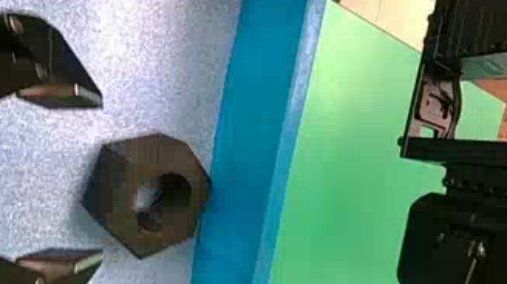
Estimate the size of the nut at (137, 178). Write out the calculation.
True span ~ 11.1 cm
Opposite edges: (105, 145), (194, 235)
Apparent span = sqrt((194 - 105)**2 + (235 - 145)**2) = 127 px
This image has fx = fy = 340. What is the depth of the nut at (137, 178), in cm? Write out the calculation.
Distance from the camera = focal length * true span / apparent span = 340 * 11.1 / 127 = 29.7 cm
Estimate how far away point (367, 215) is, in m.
0.530
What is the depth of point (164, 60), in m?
0.287
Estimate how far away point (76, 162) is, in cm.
26.7
